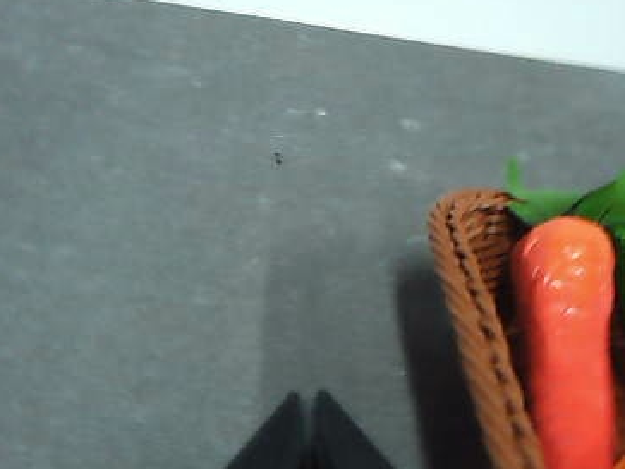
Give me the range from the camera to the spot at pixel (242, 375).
318 mm
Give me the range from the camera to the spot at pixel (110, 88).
536 mm
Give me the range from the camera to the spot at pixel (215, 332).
338 mm
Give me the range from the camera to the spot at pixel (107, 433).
281 mm
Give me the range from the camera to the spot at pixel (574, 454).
252 mm
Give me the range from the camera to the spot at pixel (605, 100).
693 mm
